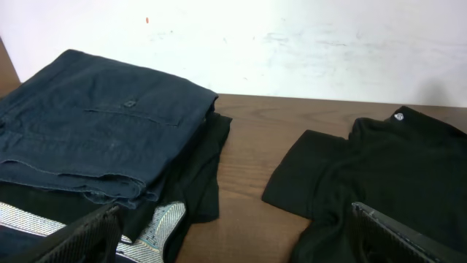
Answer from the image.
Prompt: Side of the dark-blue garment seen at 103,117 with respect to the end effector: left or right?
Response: Left.

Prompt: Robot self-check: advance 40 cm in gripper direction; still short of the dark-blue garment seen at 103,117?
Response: No.

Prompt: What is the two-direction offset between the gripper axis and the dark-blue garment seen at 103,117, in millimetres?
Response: 152 mm left, 32 mm down.

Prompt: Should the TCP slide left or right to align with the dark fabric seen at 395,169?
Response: Right.

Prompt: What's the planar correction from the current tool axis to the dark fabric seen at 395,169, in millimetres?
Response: 258 mm right, 147 mm down.

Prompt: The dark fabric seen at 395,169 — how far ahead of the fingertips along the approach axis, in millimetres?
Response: 243 mm.

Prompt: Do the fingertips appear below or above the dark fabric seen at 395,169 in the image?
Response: Below.

